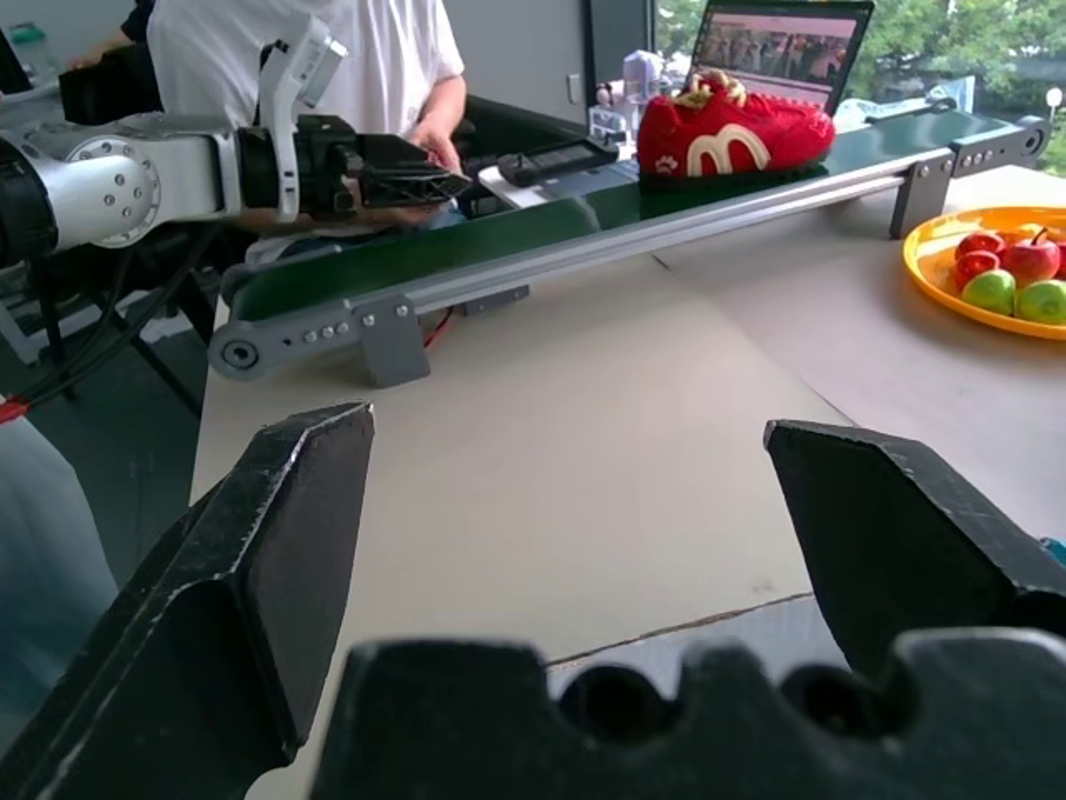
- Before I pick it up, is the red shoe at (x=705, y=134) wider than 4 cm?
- Yep
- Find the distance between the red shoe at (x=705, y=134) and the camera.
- 48.4 cm
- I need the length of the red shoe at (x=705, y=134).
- 13.9 cm
